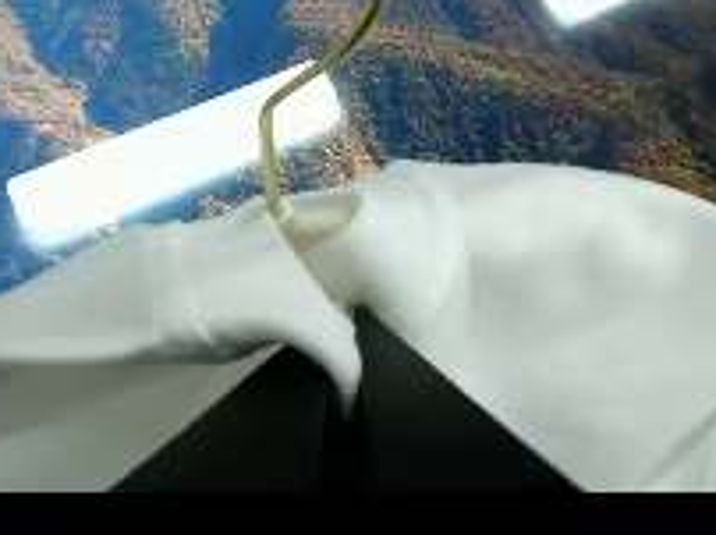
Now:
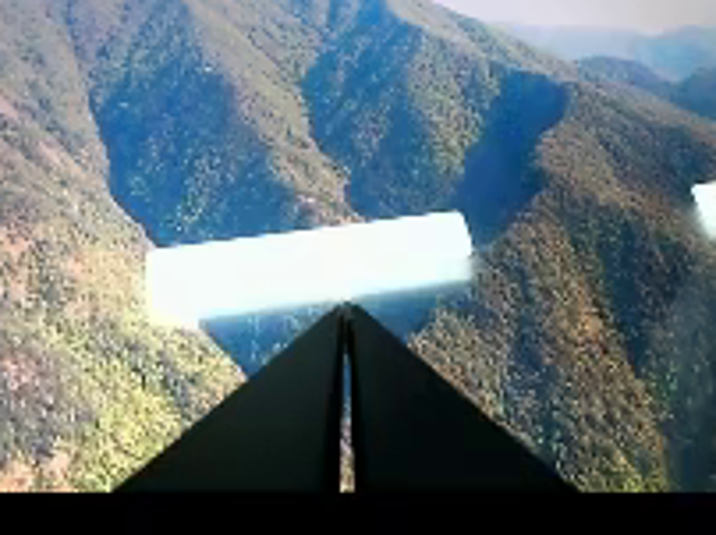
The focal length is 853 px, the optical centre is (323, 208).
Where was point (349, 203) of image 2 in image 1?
[91, 120]
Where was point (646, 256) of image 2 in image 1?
[414, 89]
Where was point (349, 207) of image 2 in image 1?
[92, 123]
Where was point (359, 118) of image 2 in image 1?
[86, 25]
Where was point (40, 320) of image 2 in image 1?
out of view
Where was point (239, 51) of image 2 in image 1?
out of view
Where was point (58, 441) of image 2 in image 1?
out of view
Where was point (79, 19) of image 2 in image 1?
out of view
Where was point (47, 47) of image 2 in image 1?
out of view
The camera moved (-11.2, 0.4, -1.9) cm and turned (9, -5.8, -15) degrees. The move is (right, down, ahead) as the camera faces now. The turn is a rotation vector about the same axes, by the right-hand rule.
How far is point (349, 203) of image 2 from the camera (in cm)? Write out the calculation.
In image 1: (91, 120)
Lens distortion: small
With the camera's turn undone = (91, 120) rotated by (-9, 5.8, 15) degrees = (195, 209)
Parallax in x = 195 - 349 = -154 px
Pixels from centre = 195 - 323 = -128 px
Depth = (focal length × move right - pixels from centre × move ahead) / parallax = (853 × (-11.2) - (-128) × (-1.9)) / (-154) = (-9553.6 - 243.2) / (-154) = -9796.8 / (-154) = 63.6 cm
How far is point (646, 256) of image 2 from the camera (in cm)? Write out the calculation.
In image 1: (414, 89)
Lens distortion: small
With the camera's turn undone = (414, 89) rotated by (-9, 5.8, 15) degrees = (511, 261)
Parallax in x = 511 - 646 = -135 px
Pixels from centre = 511 - 323 = 188 px
Depth = (focal length × move right - pixels from centre × move ahead) / parallax = (853 × (-11.2) - 188 × (-1.9)) / (-135) = (-9553.6 - (-357.2)) / (-135) = -9196.4 / (-135) = 68.1 cm
